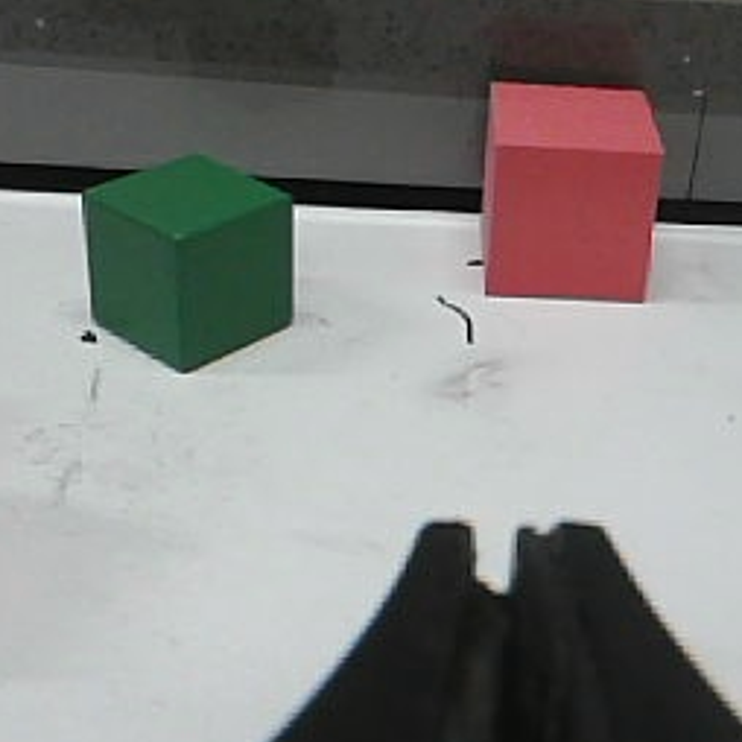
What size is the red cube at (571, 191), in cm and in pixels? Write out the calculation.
Actual size ~ 7.9 cm
Edges: (566, 295), (578, 88)
Apparent size = sqrt((578 - 566)**2 + (295 - 88)**2) = 207 px
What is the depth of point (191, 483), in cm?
40.9
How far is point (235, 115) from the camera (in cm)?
56.2
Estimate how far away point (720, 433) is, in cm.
45.3
